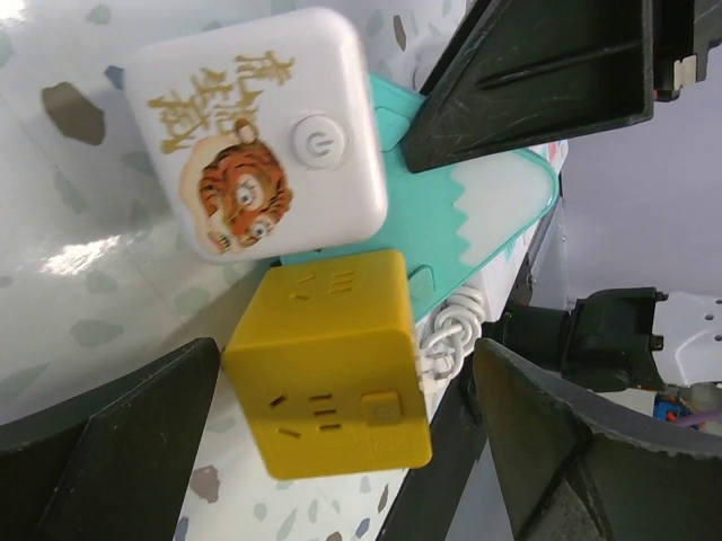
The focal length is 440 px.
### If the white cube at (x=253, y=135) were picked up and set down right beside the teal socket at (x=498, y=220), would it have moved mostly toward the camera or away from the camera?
Away from the camera

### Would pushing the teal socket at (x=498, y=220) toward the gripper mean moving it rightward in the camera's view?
No

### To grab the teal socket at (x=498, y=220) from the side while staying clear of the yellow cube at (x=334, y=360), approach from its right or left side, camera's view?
Right

